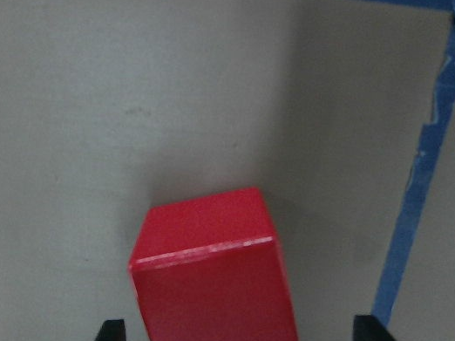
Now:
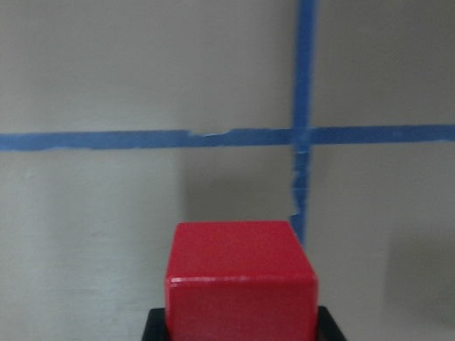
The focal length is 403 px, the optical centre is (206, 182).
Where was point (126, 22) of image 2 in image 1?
out of view
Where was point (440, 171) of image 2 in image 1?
out of view
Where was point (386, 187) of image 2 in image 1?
out of view
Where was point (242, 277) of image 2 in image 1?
moved
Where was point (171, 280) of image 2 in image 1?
moved
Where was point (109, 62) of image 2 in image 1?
out of view
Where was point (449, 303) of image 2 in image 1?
out of view
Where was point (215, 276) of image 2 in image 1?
moved
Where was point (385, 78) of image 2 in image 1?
out of view
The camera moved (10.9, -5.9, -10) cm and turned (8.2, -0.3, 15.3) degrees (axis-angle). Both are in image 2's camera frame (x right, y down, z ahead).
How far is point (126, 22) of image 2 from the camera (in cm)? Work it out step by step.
Same point in image 1: out of view, so can't triangulate
Depth: about 23.8 cm
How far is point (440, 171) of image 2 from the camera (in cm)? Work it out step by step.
Same point in image 1: out of view, so can't triangulate
Depth: about 26.2 cm
